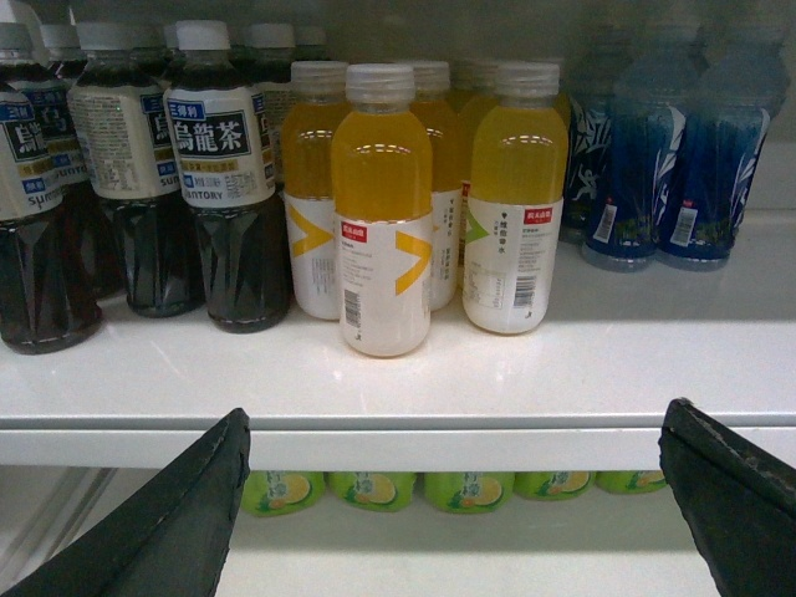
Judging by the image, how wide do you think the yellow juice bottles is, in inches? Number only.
2.3

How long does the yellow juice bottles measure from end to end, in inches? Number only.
7.2

